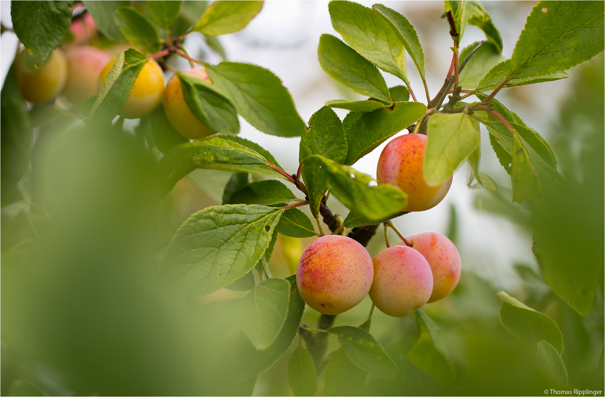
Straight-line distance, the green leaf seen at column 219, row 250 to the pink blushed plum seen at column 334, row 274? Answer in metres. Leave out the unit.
0.046
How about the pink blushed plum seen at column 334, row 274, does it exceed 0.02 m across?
Yes.
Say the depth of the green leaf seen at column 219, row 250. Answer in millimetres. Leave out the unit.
181
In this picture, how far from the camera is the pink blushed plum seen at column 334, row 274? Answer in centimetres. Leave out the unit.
18.0
